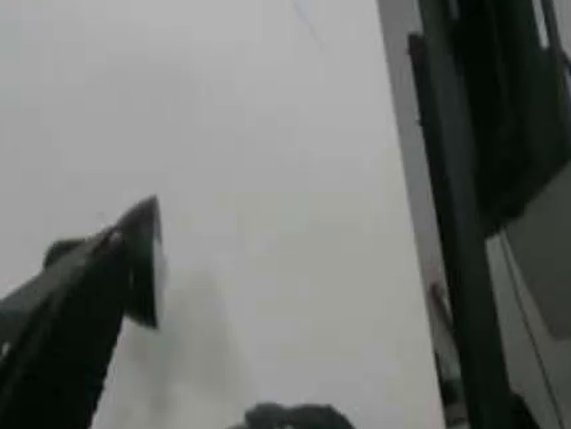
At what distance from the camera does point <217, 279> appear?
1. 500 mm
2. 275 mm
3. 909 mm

3. 909 mm

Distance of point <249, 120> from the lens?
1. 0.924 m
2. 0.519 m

1. 0.924 m

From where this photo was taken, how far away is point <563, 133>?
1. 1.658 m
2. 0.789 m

2. 0.789 m

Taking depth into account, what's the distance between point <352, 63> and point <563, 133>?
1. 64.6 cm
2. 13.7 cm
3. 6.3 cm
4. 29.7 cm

4. 29.7 cm

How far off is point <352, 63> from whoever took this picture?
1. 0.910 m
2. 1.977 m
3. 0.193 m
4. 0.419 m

1. 0.910 m

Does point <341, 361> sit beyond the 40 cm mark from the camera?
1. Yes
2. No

1. Yes

